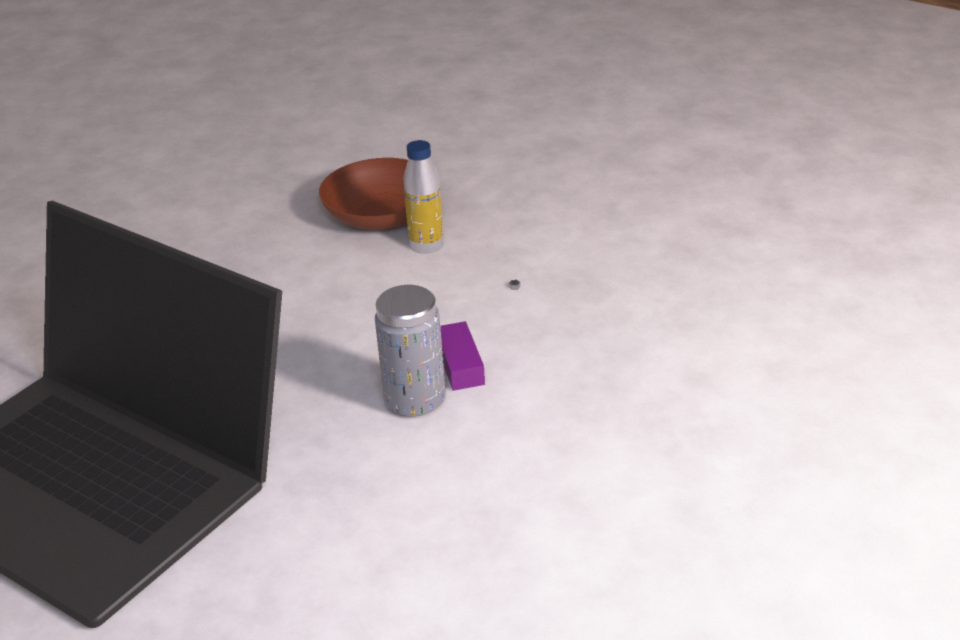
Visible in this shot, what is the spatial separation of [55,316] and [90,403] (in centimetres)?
10.6

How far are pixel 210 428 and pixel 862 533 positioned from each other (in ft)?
2.182

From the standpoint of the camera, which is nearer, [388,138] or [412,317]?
[412,317]

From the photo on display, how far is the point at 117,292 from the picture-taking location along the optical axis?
1.426 m

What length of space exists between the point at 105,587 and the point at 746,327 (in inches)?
30.45

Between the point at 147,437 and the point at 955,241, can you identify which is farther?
the point at 955,241

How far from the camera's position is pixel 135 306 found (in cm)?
141.4

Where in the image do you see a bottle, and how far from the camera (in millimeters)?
(422,199), 1682 millimeters

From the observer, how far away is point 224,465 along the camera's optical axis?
4.555 feet

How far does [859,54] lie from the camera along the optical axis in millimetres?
2159

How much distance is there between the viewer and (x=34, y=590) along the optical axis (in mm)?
1260

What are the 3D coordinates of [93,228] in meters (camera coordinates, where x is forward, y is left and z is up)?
(1.425, 0.414, 0.098)

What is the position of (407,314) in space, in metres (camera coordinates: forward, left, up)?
(1.382, 0.075, 0.006)

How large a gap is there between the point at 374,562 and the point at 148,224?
2.441ft

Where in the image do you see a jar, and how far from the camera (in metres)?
(410, 350), 1.399 metres

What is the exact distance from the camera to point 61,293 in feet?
4.857

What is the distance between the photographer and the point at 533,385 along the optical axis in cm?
149.3

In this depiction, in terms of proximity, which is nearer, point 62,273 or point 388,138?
point 62,273

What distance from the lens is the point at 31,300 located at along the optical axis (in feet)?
5.523
